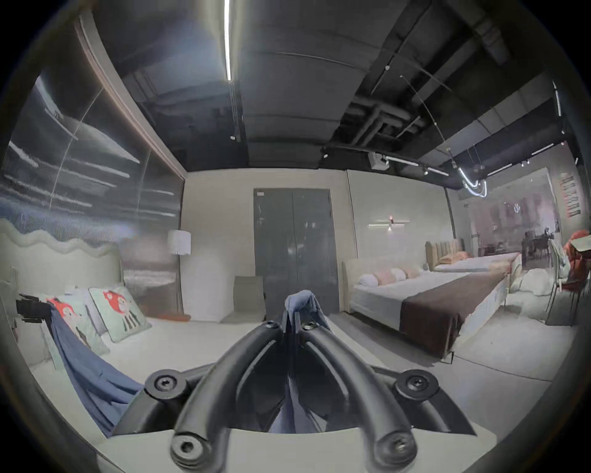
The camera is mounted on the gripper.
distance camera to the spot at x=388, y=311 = 177 cm
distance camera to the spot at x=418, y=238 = 350 cm
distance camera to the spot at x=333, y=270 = 312 cm
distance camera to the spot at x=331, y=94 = 156 cm
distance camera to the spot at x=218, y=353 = 77 cm
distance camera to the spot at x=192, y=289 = 259 cm
